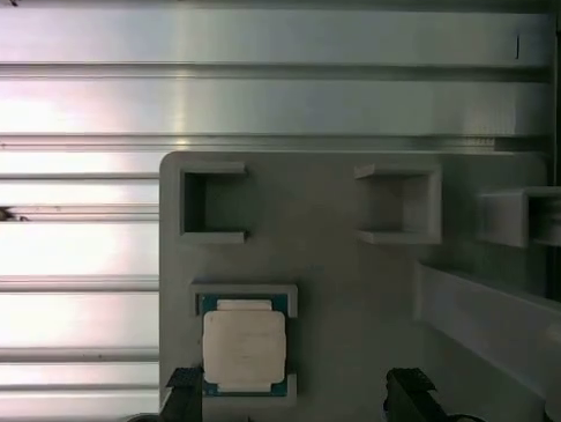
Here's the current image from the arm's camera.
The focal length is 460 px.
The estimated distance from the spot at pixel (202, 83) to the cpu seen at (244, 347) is 0.145 m.
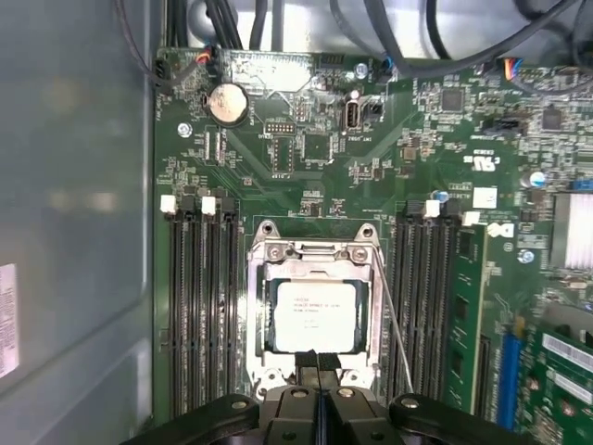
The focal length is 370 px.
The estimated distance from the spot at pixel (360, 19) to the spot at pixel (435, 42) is 0.046 m.
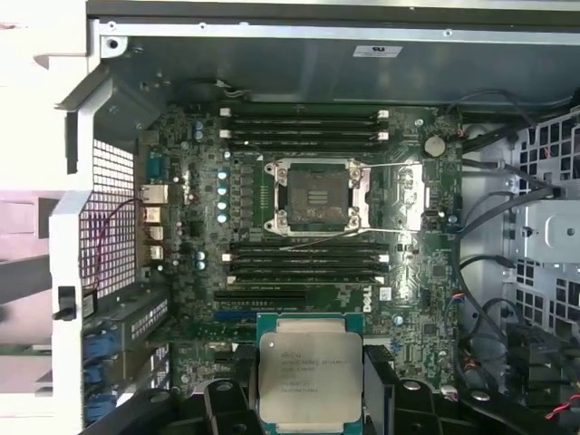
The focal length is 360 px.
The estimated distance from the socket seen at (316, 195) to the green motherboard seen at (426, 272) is 0.135 m.
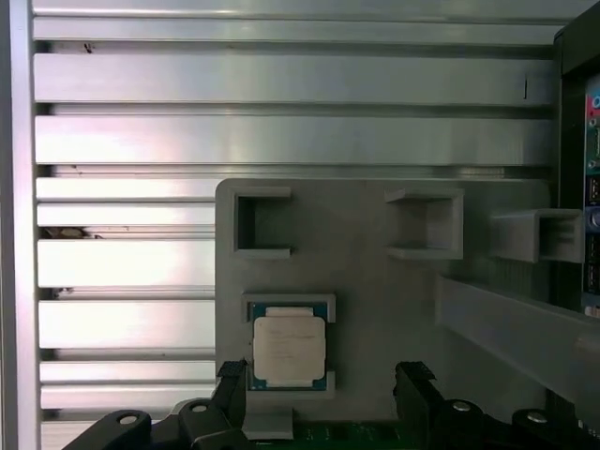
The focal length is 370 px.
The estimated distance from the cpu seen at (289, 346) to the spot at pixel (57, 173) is 0.186 m.
